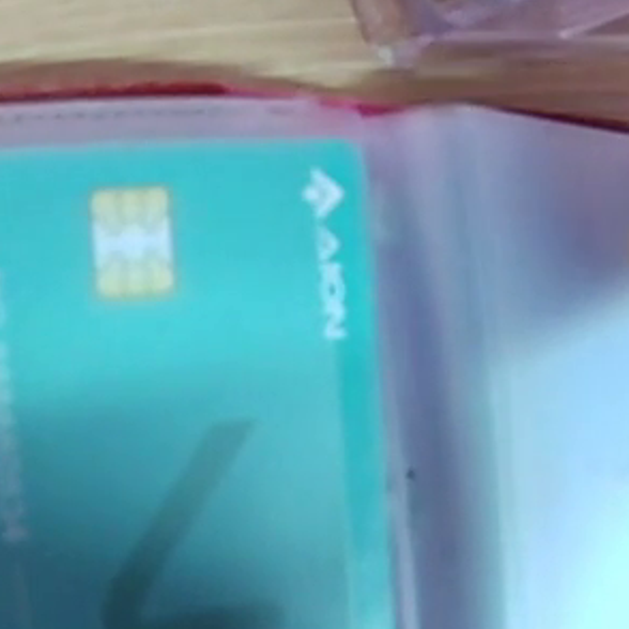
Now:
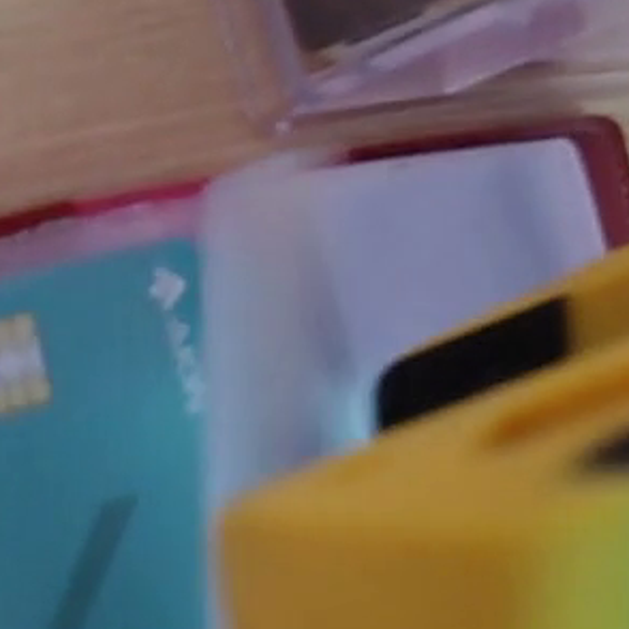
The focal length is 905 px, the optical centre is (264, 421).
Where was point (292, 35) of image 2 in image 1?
out of view
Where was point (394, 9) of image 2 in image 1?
out of view
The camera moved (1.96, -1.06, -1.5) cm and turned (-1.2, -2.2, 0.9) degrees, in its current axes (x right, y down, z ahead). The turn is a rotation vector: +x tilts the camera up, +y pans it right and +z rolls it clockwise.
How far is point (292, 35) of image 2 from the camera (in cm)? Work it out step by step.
In image 1: out of view, so can't triangulate
Depth by eye ≈ 12.0 cm
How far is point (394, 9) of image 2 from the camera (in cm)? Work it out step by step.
In image 1: out of view, so can't triangulate
Depth by eye ≈ 10.8 cm
